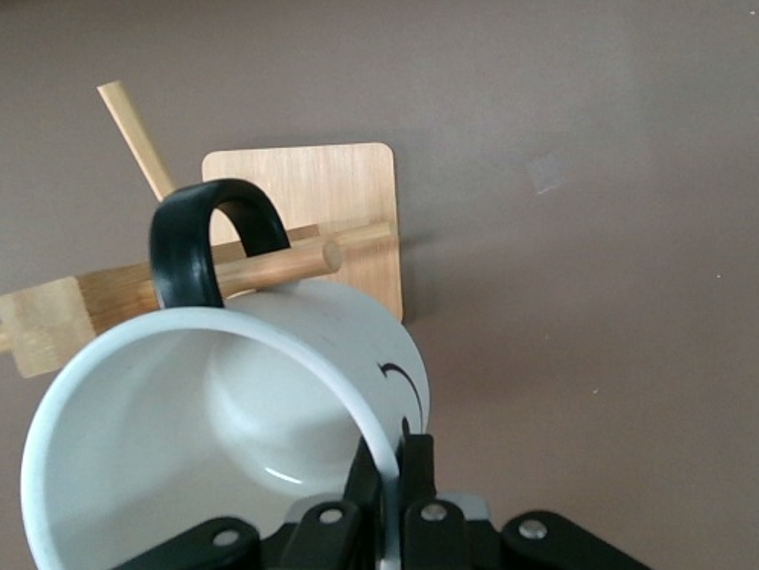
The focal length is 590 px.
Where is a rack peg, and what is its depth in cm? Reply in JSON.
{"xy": [270, 265], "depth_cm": 17.0}
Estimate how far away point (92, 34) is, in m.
0.49
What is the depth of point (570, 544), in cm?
10.5
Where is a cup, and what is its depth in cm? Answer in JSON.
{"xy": [232, 436], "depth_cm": 20.2}
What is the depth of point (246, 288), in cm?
17.2
